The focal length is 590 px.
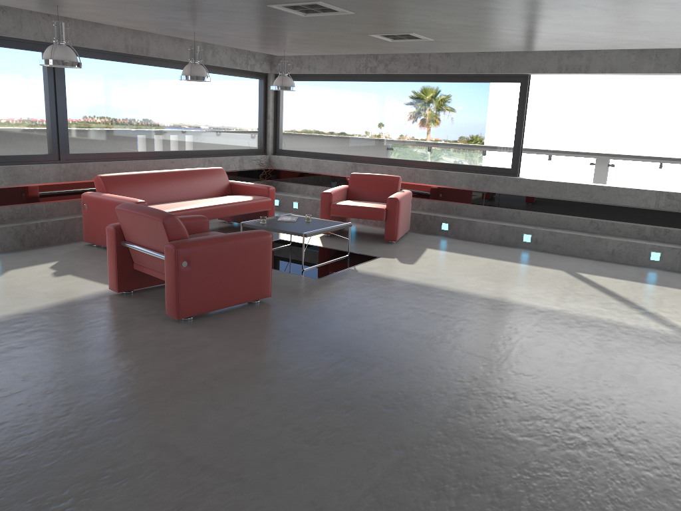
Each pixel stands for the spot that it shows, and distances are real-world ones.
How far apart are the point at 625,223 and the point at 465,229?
220cm

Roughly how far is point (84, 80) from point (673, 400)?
7.68 meters

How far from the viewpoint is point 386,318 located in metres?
5.23

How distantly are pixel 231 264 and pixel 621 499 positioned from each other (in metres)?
3.41

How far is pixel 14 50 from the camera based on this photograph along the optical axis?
710cm

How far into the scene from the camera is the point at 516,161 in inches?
351

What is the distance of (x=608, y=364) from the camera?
4.42 meters

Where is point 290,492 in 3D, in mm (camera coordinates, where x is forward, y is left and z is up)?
(2742, 233, -1102)

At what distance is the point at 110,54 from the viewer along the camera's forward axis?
814 cm

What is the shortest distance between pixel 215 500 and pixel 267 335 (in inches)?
81.8

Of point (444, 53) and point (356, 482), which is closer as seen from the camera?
point (356, 482)

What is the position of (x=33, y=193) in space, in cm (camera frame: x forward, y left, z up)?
(742, 386, 77)

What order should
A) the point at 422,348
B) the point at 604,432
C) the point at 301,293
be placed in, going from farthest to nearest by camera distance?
the point at 301,293
the point at 422,348
the point at 604,432

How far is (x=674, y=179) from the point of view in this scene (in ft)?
32.3

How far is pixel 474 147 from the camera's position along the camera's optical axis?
30.4 feet

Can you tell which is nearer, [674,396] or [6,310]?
[674,396]

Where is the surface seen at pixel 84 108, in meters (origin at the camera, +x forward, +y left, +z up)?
(7.99, 3.47, 1.99)

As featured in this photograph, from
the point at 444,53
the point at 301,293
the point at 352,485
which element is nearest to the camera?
the point at 352,485

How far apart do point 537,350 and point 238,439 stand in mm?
2565

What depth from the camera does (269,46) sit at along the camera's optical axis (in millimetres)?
8215

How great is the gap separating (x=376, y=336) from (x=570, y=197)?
16.3 feet

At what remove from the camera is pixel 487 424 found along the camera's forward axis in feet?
11.3

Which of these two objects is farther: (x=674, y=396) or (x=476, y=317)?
(x=476, y=317)
